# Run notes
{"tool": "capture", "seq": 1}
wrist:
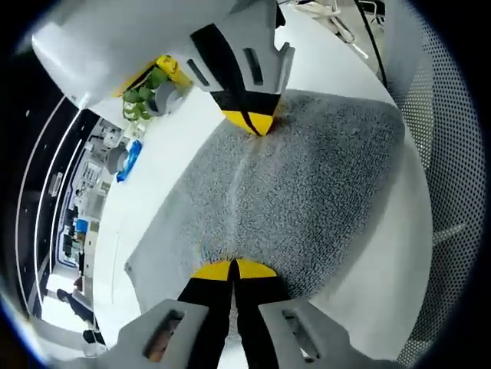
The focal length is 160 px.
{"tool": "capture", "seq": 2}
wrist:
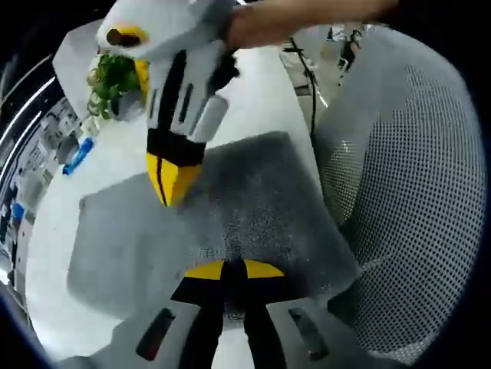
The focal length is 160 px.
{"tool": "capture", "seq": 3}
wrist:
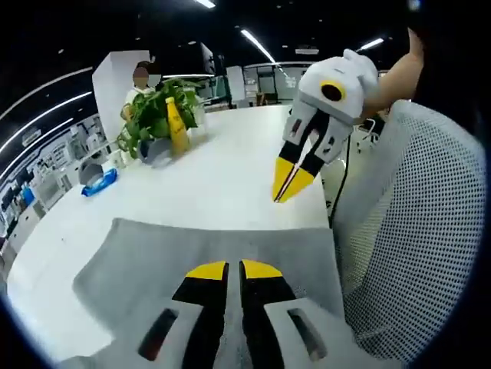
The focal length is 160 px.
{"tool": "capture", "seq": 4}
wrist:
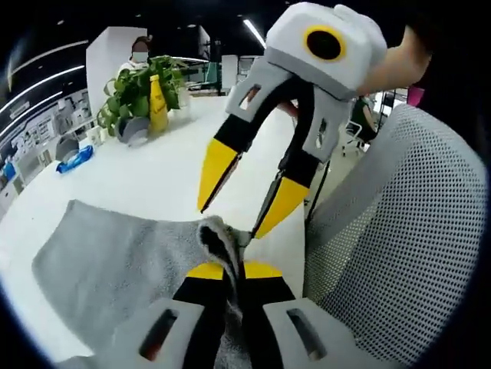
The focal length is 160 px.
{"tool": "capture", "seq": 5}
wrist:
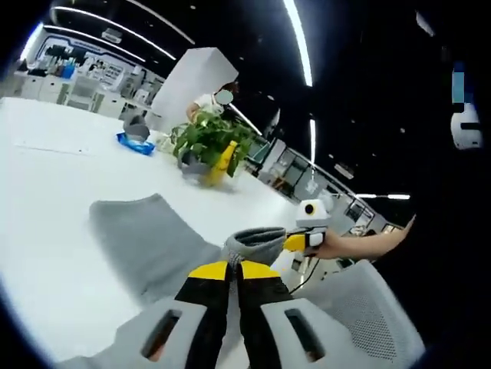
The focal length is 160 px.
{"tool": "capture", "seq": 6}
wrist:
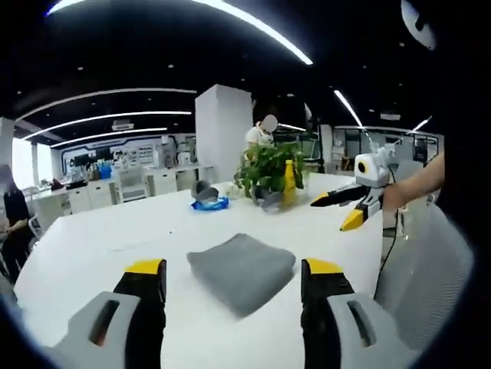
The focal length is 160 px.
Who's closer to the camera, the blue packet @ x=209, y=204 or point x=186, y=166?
The blue packet @ x=209, y=204
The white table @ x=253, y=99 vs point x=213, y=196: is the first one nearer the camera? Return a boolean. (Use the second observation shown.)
False
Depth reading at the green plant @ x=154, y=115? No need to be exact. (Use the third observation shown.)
48 centimeters
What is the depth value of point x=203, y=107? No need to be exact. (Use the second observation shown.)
9 centimeters
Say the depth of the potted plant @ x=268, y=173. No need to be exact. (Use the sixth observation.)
75 centimeters
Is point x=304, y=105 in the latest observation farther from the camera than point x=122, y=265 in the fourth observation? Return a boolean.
True
